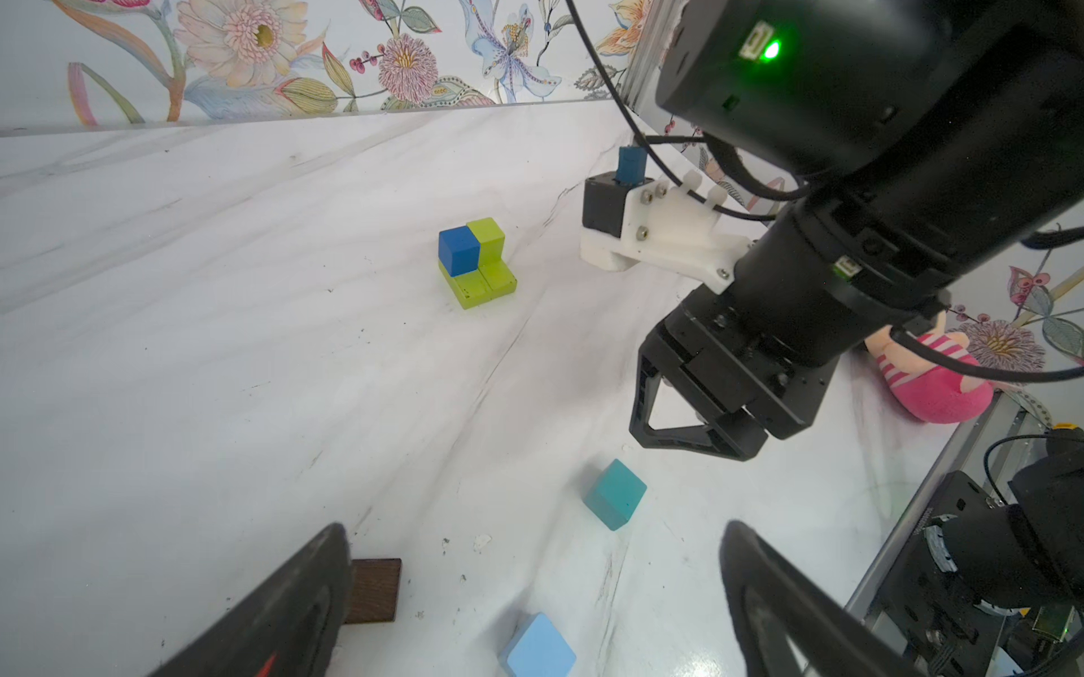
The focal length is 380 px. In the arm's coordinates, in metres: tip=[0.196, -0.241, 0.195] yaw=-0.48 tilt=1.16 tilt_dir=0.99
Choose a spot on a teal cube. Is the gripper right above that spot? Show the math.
Teal cube: at (615, 495)
Going straight down, the gripper lands at: (464, 615)
Error right in the picture: about 0.096 m
Error up in the picture: about 0.065 m
Picture right, in the arm's axes = (cos(yaw), sin(yaw)) = (cos(-0.48), sin(-0.48)) = (0.887, -0.462)
Picture up, in the arm's axes = (-sin(yaw), cos(yaw)) = (0.462, 0.887)
Move = error right * picture right + error up * picture up = 0.096 * (0.887, -0.462) + 0.065 * (0.462, 0.887) = (0.115, 0.013) m
New position = tip + move = (0.196, -0.241) + (0.115, 0.013) = (0.311, -0.228) m
Distance to move = sqrt(0.115^2 + 0.013^2) = 0.116 m
Lined up (within 0.02 m)? 0.116 >= 0.02, so no
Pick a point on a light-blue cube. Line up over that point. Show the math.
Light-blue cube: at (536, 654)
Going straight down, the gripper lands at: (464, 615)
Error right in the picture: about 0.039 m
Error up in the picture: about -0.018 m
Picture right, in the arm's axes = (cos(yaw), sin(yaw)) = (cos(-0.48), sin(-0.48)) = (0.887, -0.462)
Picture up, in the arm's axes = (-sin(yaw), cos(yaw)) = (0.462, 0.887)
Move = error right * picture right + error up * picture up = 0.039 * (0.887, -0.462) + (-0.018) * (0.462, 0.887) = (0.026, -0.034) m
New position = tip + move = (0.196, -0.241) + (0.026, -0.034) = (0.222, -0.275) m
Distance to move = sqrt(0.026^2 + (-0.034)^2) = 0.043 m
Lined up before moving (within 0.02 m)? 0.043 >= 0.02, so no
